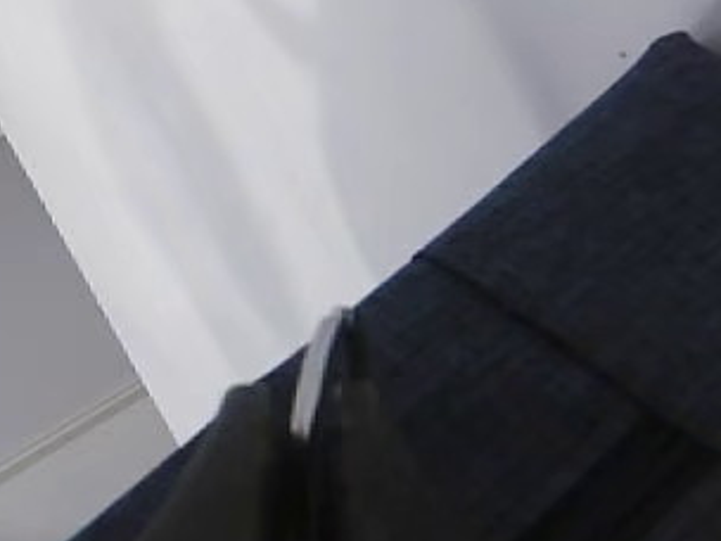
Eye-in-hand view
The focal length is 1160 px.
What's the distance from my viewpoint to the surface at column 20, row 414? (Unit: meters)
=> 1.207 m
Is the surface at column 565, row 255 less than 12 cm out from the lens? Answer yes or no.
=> no
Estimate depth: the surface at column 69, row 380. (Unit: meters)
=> 1.235 m
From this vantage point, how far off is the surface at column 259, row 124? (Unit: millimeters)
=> 420 mm
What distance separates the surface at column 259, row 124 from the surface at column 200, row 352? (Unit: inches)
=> 9.9 in
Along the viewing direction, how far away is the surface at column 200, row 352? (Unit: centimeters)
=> 64.7 cm
